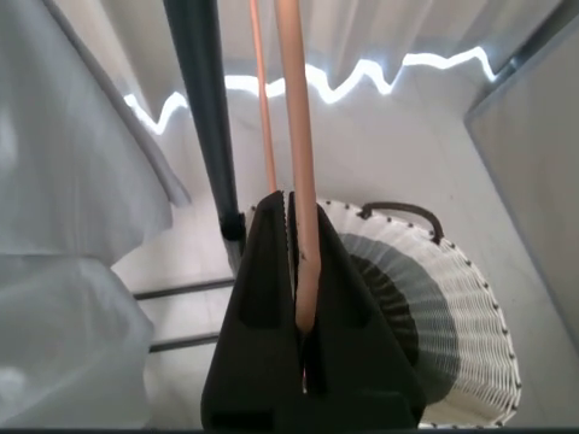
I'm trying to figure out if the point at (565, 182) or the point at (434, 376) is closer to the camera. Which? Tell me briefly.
It looks like the point at (434, 376) is nearer.

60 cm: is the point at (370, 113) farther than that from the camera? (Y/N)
Y.

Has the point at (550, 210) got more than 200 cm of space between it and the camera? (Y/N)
N.

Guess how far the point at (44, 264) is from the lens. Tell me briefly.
The point at (44, 264) sits about 37.8 cm away.

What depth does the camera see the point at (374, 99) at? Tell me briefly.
About 139.2 cm from the camera.

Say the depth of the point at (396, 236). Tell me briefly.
Approximately 78.2 cm.

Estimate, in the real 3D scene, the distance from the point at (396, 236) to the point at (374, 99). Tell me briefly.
Best guess: 76.4 cm.

